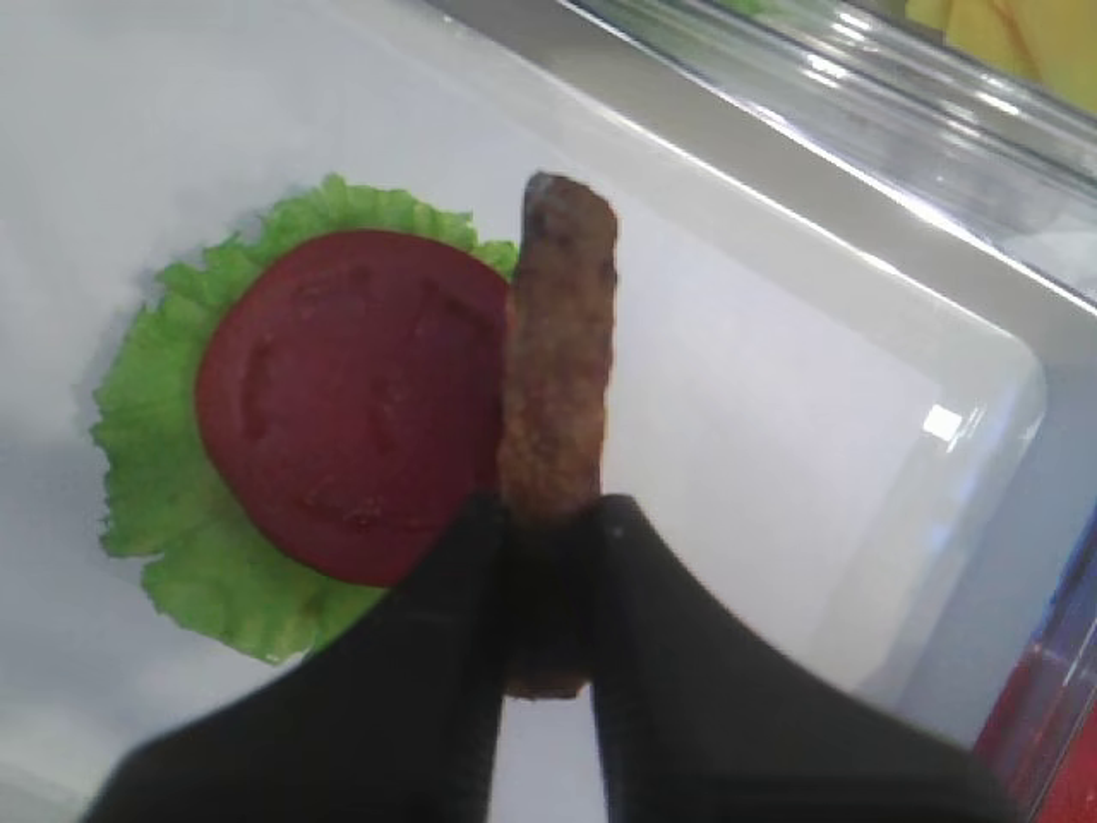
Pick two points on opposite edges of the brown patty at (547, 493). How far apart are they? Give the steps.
True span ~ 7.8 cm
Opposite edges: (535, 697), (568, 179)
Apparent span = sqrt((568 - 535)**2 + (697 - 179)**2) = 519 px
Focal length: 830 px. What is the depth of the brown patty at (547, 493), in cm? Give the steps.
Depth = focal length * true span / apparent span = 830 * 7.8 / 519 = 12.5 cm
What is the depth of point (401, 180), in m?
0.227
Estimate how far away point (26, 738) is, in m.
0.218
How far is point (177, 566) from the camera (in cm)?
20.6
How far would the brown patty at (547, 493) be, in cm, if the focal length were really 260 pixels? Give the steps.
Depth = focal length * true span / apparent span = 260 * 7.8 / 519 = 3.9 cm
